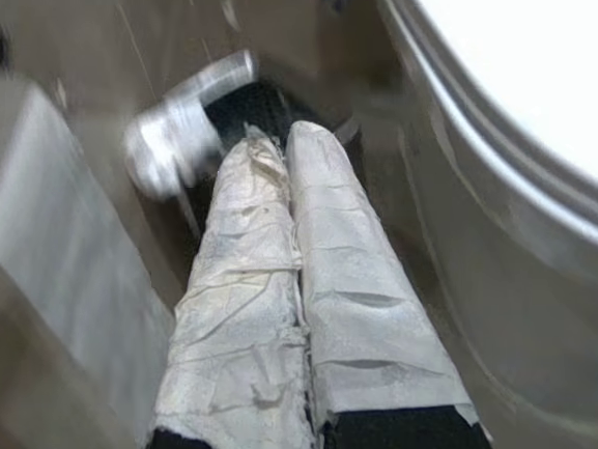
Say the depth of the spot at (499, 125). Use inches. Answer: About 20.1 inches
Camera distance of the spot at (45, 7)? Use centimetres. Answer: About 56.3 centimetres
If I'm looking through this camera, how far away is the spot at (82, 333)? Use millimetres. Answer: About 338 millimetres
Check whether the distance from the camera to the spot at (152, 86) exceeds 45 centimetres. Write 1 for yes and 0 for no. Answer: 1
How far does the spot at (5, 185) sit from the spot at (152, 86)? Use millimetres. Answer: About 661 millimetres
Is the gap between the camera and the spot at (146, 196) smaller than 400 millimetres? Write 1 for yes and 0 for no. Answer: 0
